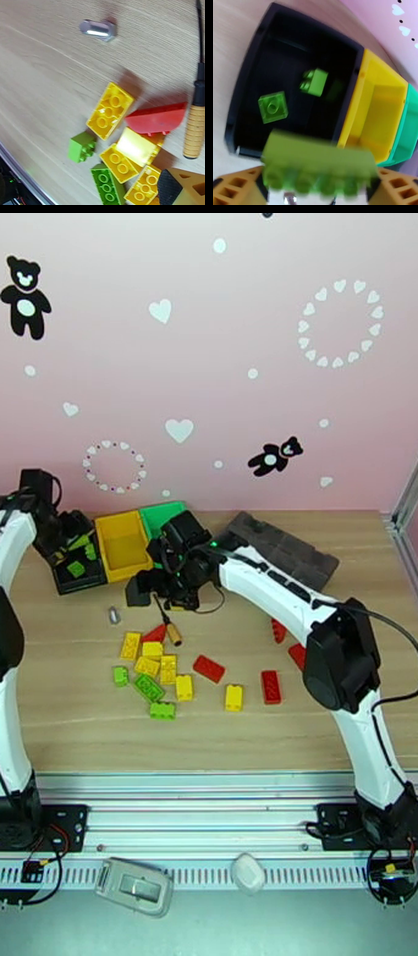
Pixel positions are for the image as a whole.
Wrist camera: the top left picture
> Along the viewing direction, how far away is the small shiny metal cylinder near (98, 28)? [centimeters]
19.6
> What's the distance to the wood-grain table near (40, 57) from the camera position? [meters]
0.307
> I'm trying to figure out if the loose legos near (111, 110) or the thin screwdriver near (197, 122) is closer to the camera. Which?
thin screwdriver
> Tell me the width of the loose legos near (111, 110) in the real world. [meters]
0.034
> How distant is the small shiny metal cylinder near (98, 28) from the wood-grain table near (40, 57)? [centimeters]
13.9
